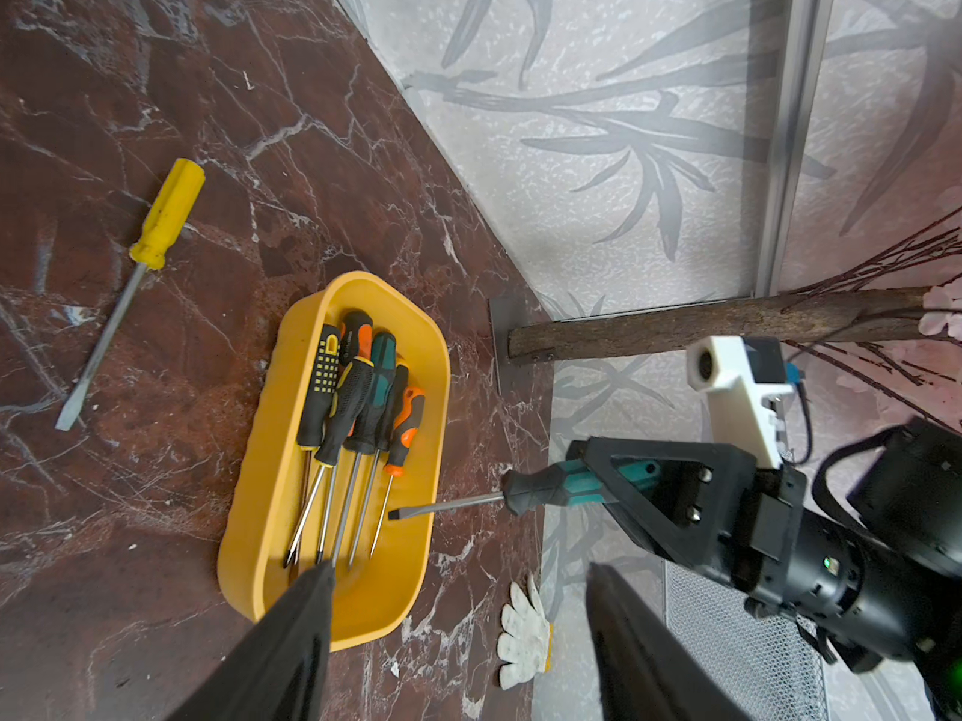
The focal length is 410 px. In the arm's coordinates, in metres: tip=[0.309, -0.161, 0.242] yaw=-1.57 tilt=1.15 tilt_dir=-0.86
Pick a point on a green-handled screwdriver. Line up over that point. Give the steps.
Green-handled screwdriver: at (566, 484)
Spot straight below the gripper: (79, 504)
Error right in the image ≈ 0.165 m
Error up in the image ≈ 0.004 m
Image right, in the arm's axes = (cos(yaw), sin(yaw)) = (cos(-1.57), sin(-1.57)) = (0.001, -1.000)
Image up, in the arm's axes = (-sin(yaw), cos(yaw)) = (1.000, 0.001)
Move = error right × image right + error up × image up = 0.165 × (0.001, -1.000) + 0.004 × (1.000, 0.001) = (0.004, -0.165) m
Target = tip + move = (0.309, -0.161) + (0.004, -0.165) = (0.313, -0.326) m
Length of the move = √(0.004² + (-0.165)²) = 0.165 m
Lined up before moving (within 0.02 m)? 0.165 ≥ 0.02, so no
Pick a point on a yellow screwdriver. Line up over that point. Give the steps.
Yellow screwdriver: at (177, 196)
Spot straight below the gripper: (79, 504)
Error right in the image ≈ 0.019 m
Error up in the image ≈ 0.166 m
Image right, in the arm's axes = (cos(yaw), sin(yaw)) = (cos(-1.57), sin(-1.57)) = (0.001, -1.000)
Image up, in the arm's axes = (-sin(yaw), cos(yaw)) = (1.000, 0.001)
Move = error right × image right + error up × image up = 0.019 × (0.001, -1.000) + 0.166 × (1.000, 0.001) = (0.166, -0.019) m
Target = tip + move = (0.309, -0.161) + (0.166, -0.019) = (0.475, -0.180) m
Length of the move = √(0.166² + (-0.019)²) = 0.167 m
Lined up before moving (within 0.02 m)? 0.167 ≥ 0.02, so no
